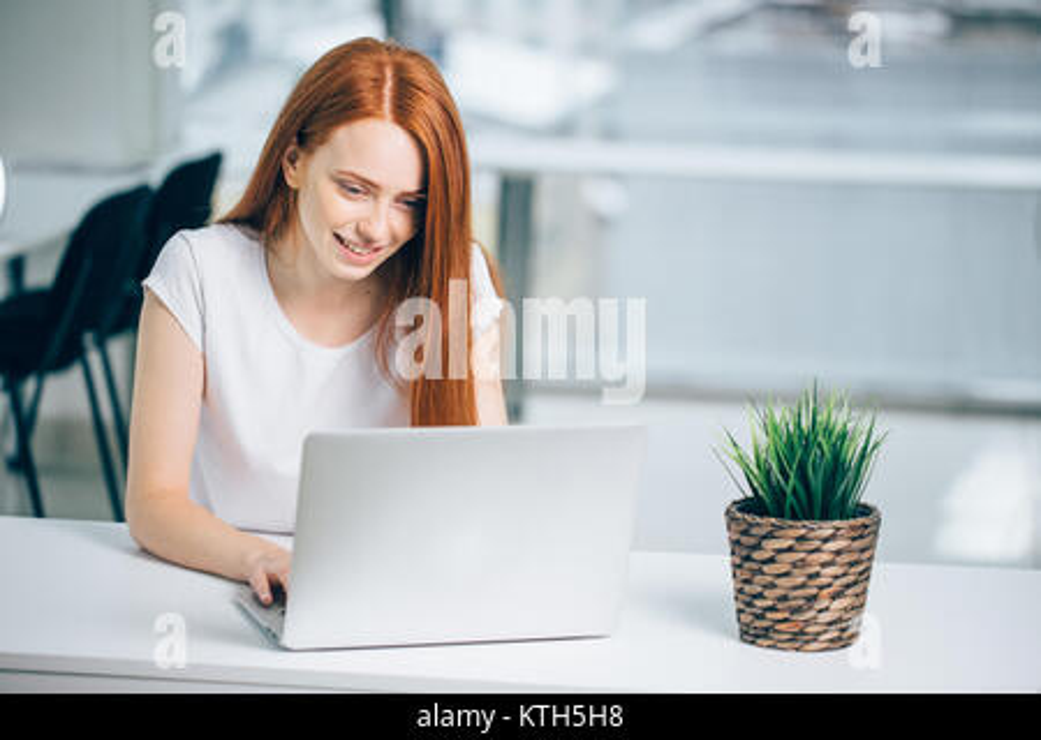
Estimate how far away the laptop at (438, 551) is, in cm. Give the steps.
Opposite edges: (238, 597), (624, 587)
Actual span ≈ 32.7 cm
Span in the image = √((624 − 238)² + (597 − 587)²) = 386 px
Focal length ≈ 2680 px
Depth = focal length × actual span ÷ span in the image = 2680 × 32.7 ÷ 386 = 227.0 cm
